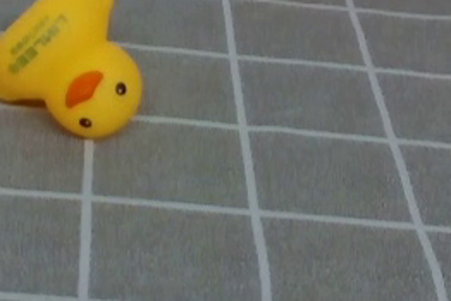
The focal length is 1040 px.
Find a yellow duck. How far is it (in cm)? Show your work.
Position in the image: (55, 57)
Opposite edges: (25, 13), (129, 117)
Apparent span = sqrt((129 - 25)^2 + (117 - 13)^2) = 147 px
True span ≈ 4.2 cm
Distance = focal length * true span / apparent span = 1040 * 4.2 / 147 = 29.7 cm
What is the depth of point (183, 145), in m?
0.312
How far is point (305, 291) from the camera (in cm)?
27.3
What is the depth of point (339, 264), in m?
0.282
